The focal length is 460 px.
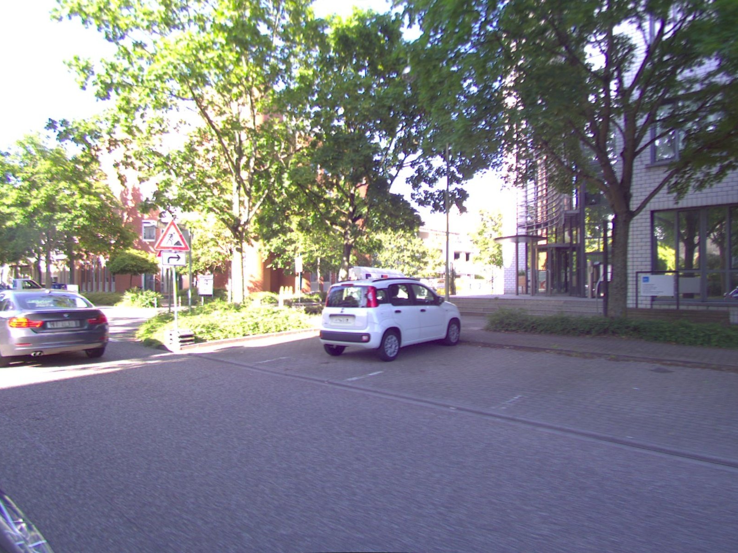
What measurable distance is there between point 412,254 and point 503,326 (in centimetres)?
3642

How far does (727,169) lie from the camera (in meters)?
11.4

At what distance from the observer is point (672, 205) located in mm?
14697

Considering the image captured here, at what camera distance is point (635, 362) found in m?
7.98

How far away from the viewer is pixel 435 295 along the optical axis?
9965 millimetres

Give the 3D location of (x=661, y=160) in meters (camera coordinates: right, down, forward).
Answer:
(9.55, -3.69, 15.11)

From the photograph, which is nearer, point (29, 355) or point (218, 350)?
point (29, 355)

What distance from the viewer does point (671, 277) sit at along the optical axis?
40.5 feet

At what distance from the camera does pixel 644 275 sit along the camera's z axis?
1278 centimetres

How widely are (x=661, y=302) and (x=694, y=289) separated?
99cm

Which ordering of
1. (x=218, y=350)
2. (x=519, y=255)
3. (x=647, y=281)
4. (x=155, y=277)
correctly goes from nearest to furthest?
(x=218, y=350), (x=647, y=281), (x=519, y=255), (x=155, y=277)

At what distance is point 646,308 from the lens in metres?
12.4

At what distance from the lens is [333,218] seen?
17.6 metres

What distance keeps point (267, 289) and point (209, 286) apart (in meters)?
7.66

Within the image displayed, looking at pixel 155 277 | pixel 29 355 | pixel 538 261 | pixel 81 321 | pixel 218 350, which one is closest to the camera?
pixel 29 355

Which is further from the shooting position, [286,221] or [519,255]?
[519,255]

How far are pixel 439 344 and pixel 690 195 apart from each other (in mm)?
9953

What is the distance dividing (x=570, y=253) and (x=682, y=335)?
1114 cm

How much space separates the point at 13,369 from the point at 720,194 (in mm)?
18098

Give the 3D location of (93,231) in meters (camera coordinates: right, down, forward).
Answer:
(-18.16, -2.89, 30.18)

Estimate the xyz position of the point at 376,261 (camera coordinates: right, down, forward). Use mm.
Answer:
(718, -1543, 47998)

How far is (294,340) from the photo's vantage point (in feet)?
38.2

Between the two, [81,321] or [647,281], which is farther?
[647,281]
